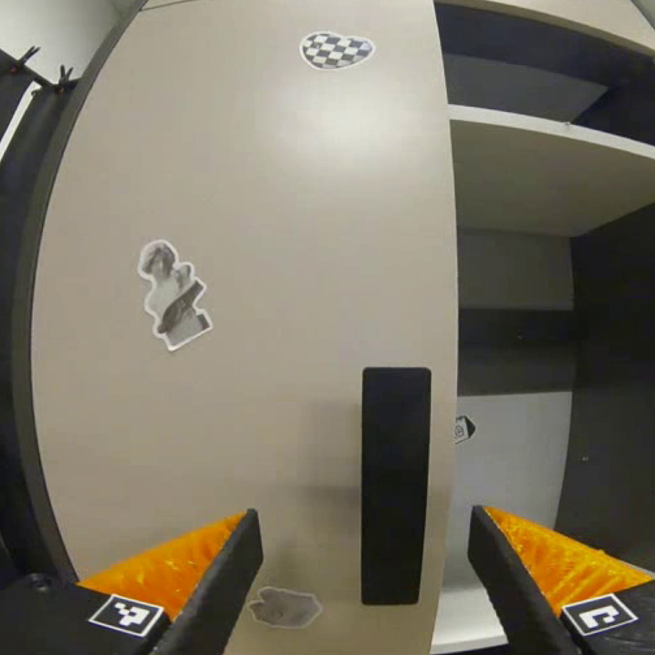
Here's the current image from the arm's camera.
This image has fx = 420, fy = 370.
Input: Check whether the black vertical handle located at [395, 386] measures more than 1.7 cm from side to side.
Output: yes
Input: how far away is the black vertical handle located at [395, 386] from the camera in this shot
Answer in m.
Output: ~0.178 m
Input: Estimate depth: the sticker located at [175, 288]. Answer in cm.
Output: ~20.0 cm
